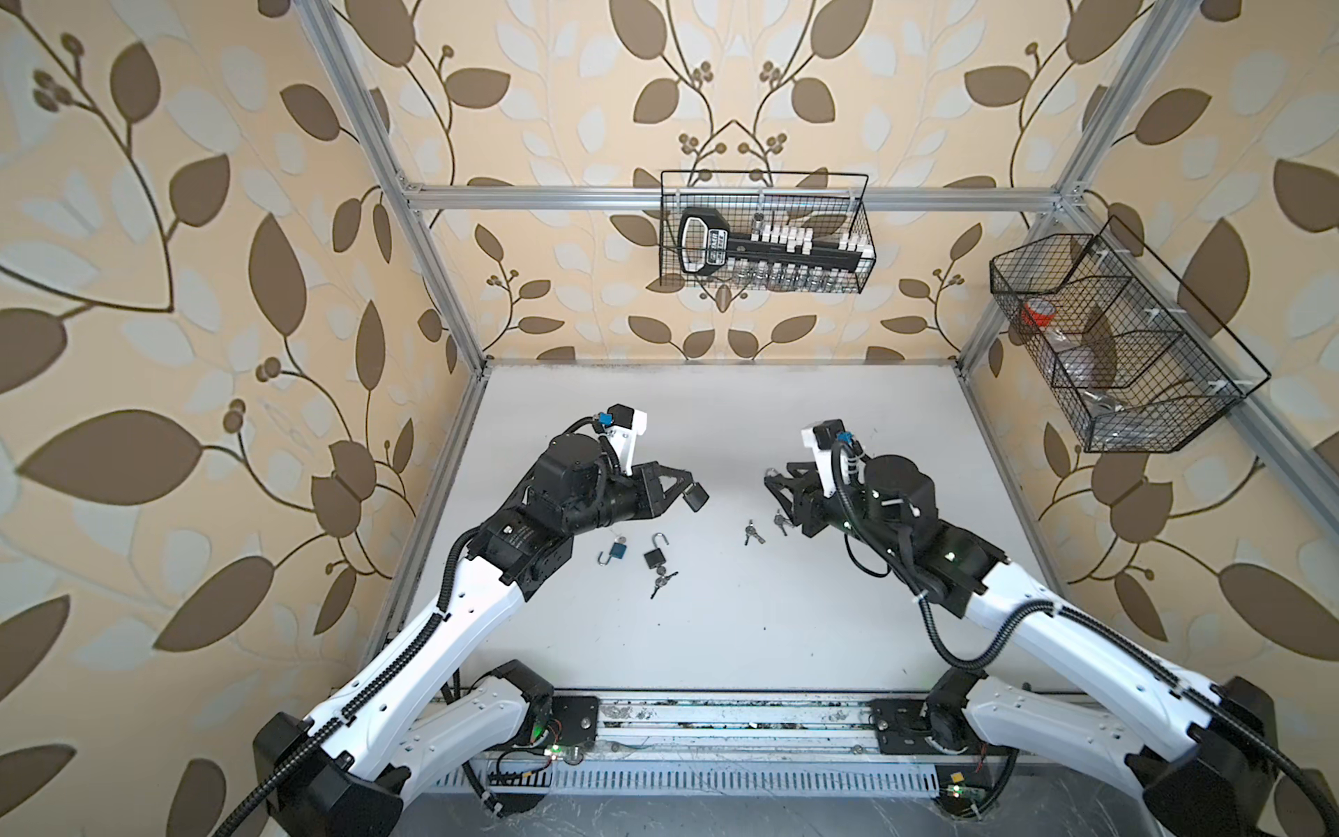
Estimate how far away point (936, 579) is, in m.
0.536
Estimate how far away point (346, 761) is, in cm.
38.7
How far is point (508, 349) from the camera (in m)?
1.243
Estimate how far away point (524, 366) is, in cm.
123.5
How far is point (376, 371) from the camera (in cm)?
90.3
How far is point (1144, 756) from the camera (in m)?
0.458
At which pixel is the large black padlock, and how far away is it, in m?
(653, 559), 0.916 m
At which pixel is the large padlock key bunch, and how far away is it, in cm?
(662, 578), 89.2 cm
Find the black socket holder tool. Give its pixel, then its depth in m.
(706, 243), 0.857 m
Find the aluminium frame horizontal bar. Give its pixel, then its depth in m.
(418, 198), 0.929 m
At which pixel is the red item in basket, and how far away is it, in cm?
(1038, 312), 89.9 cm
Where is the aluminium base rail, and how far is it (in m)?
(603, 745), 0.736 m
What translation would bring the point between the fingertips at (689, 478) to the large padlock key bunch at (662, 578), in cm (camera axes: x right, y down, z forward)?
-4.8, 19.8, 18.6
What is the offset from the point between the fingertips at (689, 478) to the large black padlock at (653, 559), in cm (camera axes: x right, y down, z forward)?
-6.4, 17.0, 21.0
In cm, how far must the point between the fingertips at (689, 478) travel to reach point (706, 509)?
4.9
